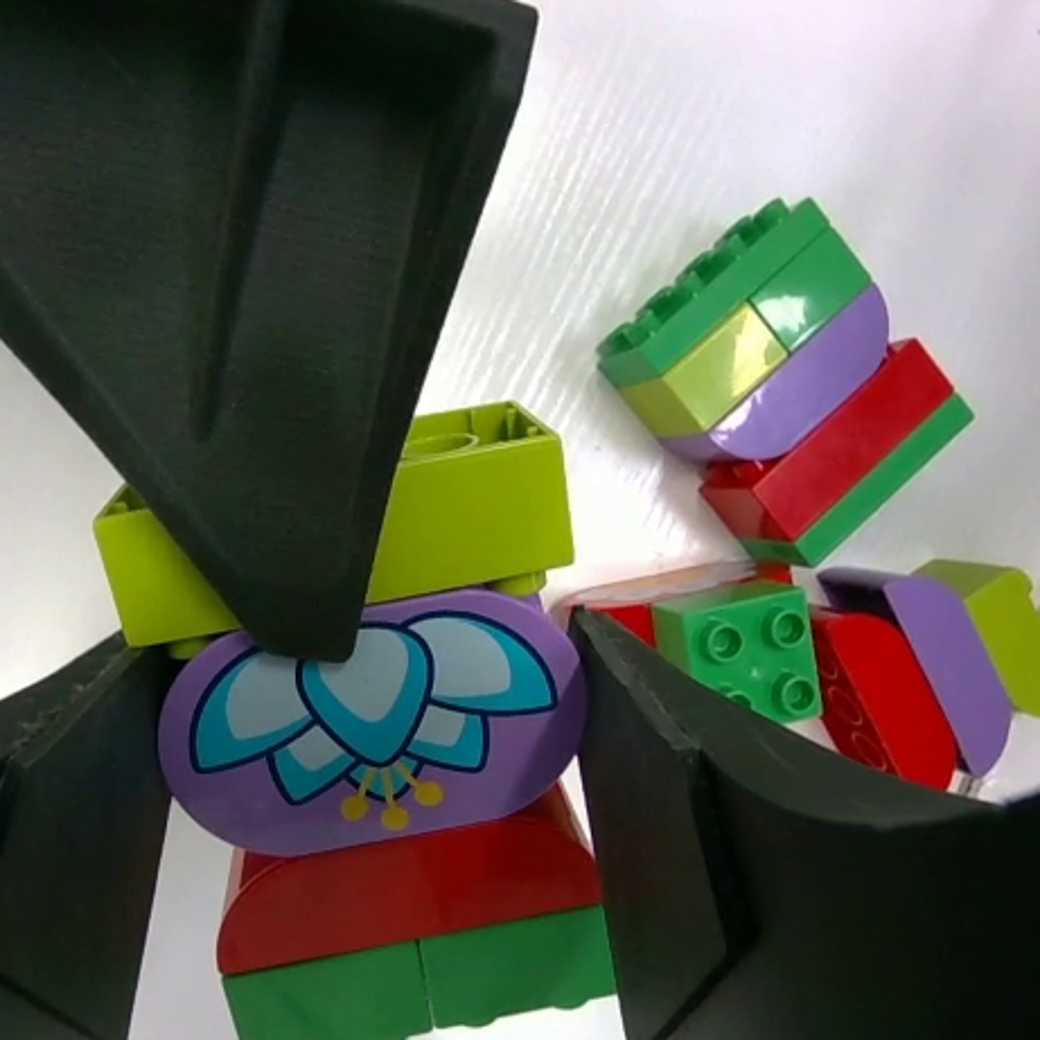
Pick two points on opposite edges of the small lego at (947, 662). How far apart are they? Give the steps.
Physical span ≈ 6.0 cm
Edges: (872, 570), (1007, 736)
Span in the image = √((1007 − 872)² + (736 − 570)²) = 214 px
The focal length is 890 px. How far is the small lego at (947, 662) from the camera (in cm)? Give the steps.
Depth = focal length × physical span / span in the image = 890 × 6.0 / 214 = 25.0 cm
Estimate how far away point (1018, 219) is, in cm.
27.3
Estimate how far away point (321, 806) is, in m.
0.128
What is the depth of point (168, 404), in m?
0.099
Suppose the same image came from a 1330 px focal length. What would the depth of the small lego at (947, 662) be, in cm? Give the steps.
Depth = focal length × physical span / span in the image = 1330 × 6.0 / 214 = 37.3 cm
